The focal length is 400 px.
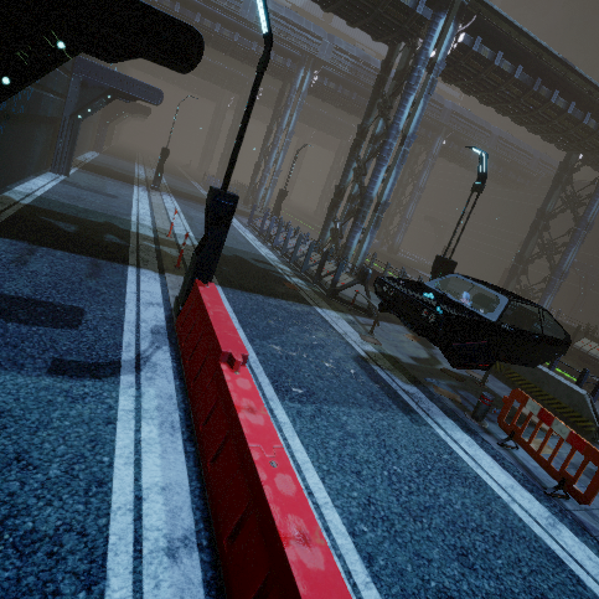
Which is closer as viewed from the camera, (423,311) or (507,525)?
(507,525)

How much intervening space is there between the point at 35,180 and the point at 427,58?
15835mm

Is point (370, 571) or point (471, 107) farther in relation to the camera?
point (471, 107)

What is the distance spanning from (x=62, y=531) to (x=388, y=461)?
3903mm

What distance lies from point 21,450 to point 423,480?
4.64 m

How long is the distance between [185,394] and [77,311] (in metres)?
2.49

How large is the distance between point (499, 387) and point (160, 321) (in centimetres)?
846

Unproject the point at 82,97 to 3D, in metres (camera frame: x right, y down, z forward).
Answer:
(-9.10, -8.49, 15.75)

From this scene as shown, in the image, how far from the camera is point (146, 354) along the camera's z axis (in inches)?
231

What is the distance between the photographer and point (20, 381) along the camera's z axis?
174 inches

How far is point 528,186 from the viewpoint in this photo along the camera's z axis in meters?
40.1

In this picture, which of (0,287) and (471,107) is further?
(471,107)

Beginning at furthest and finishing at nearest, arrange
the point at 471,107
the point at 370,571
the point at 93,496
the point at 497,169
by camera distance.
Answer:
the point at 471,107, the point at 497,169, the point at 370,571, the point at 93,496

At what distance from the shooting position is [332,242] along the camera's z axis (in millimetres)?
18605

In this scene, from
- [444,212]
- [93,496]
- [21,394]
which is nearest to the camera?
[93,496]

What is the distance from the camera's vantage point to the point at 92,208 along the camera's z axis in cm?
1299

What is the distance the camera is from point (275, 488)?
10.5ft

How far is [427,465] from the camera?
5.85 meters

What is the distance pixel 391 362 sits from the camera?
9.30m

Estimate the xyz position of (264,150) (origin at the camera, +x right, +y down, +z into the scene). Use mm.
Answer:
(-2776, -11895, 30602)

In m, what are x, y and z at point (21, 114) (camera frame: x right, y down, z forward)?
(-7.92, -5.28, 10.70)

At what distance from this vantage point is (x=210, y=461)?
4111mm

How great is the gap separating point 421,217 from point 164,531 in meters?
54.2
